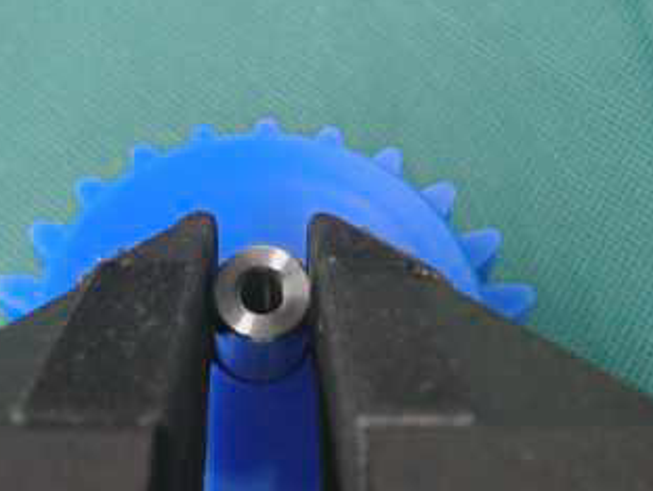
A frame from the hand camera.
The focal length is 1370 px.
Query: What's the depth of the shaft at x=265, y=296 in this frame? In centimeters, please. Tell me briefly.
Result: 15.1 cm or so.
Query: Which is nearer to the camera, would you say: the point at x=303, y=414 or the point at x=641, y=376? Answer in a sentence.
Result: The closer one is the point at x=303, y=414.
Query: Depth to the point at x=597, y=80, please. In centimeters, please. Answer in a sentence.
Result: The camera is 24.4 cm from the point at x=597, y=80.
